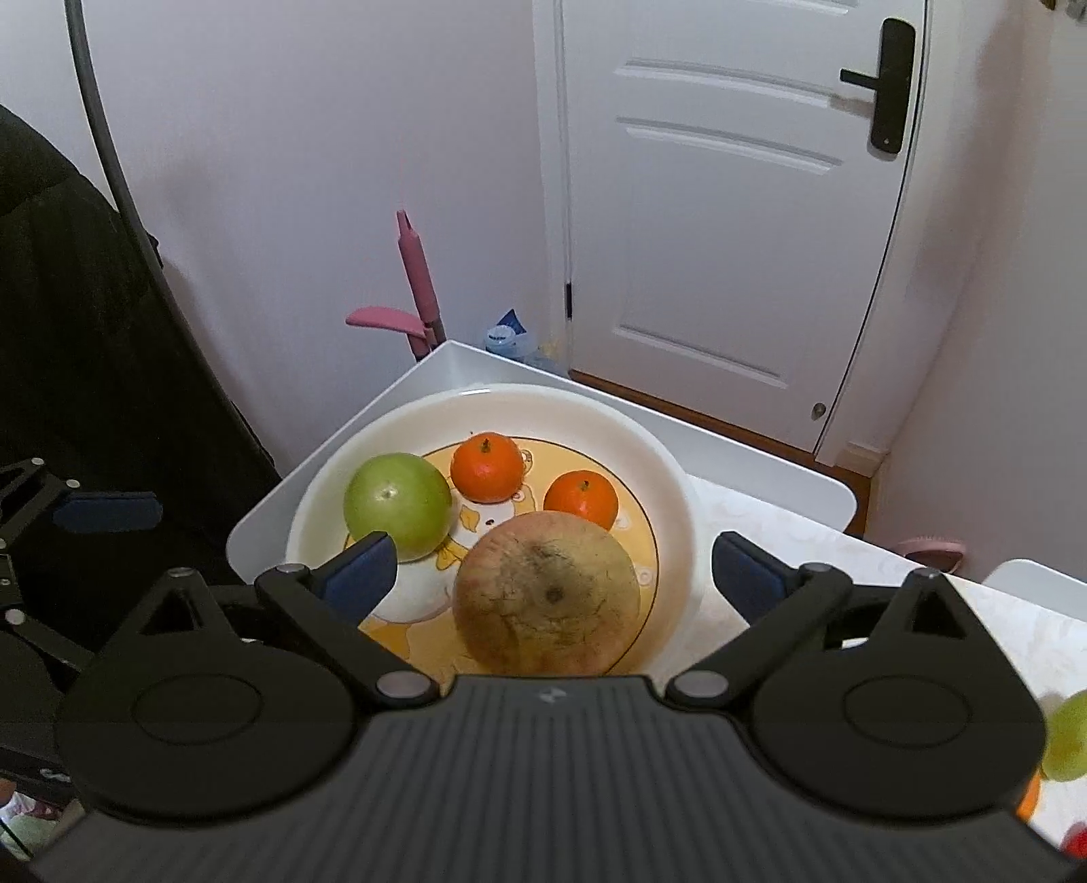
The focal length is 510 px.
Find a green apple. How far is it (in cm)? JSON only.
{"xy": [398, 507], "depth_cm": 21.9}
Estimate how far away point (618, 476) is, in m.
0.28
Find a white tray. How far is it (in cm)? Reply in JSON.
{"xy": [408, 381], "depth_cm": 31.0}
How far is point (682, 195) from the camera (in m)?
1.04
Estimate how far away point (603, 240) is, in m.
1.22
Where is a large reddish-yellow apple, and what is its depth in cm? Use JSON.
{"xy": [547, 595], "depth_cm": 17.3}
